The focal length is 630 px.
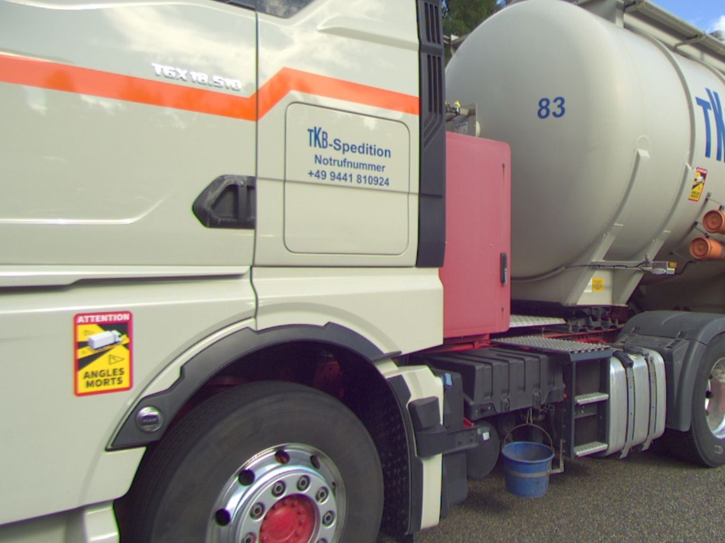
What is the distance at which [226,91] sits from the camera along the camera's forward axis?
234cm

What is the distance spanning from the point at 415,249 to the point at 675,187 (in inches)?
105

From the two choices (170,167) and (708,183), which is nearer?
(170,167)

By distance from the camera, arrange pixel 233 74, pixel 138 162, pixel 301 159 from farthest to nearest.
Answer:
pixel 301 159, pixel 233 74, pixel 138 162

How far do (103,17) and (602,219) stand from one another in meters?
3.30

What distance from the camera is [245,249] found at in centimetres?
241

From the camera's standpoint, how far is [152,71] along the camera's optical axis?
2.22m

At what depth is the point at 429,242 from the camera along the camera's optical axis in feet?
9.46

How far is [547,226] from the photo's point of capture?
4384 mm

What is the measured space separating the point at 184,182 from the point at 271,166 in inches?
13.0

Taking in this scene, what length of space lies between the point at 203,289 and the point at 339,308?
55 cm

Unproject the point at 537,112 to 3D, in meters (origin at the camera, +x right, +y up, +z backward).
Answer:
(1.23, 1.07, -4.27)

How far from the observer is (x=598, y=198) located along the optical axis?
4.14 meters

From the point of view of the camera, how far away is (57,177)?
2075 millimetres

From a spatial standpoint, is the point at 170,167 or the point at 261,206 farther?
the point at 261,206

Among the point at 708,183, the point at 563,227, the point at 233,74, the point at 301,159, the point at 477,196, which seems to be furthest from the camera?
the point at 708,183

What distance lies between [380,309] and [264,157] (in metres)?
0.77

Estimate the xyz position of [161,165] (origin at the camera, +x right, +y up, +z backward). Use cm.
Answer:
(-67, 35, -224)

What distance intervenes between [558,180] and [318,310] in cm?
239

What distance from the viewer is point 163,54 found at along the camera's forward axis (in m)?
2.22

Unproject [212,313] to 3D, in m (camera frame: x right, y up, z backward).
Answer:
(-0.52, -0.14, -2.30)

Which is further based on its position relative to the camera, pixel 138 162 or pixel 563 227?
pixel 563 227

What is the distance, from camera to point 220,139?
234 centimetres
